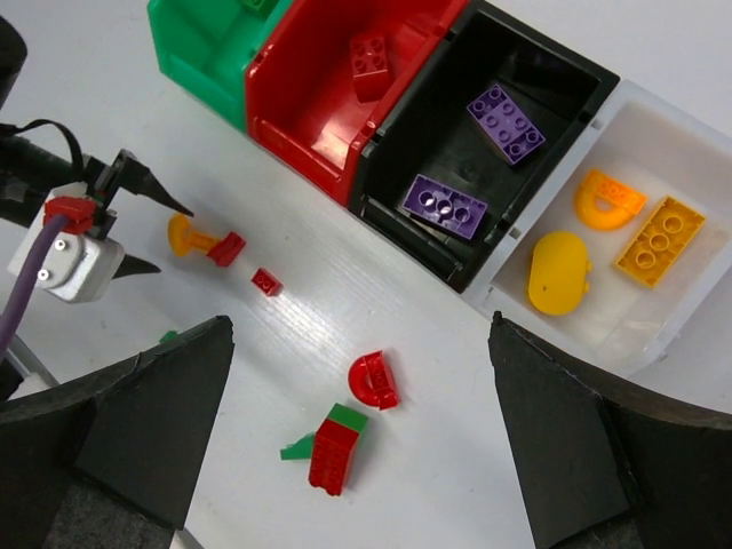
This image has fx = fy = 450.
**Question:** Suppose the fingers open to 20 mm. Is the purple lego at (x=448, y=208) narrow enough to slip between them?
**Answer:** No.

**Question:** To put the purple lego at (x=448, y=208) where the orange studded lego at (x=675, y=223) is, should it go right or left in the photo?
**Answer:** Right.

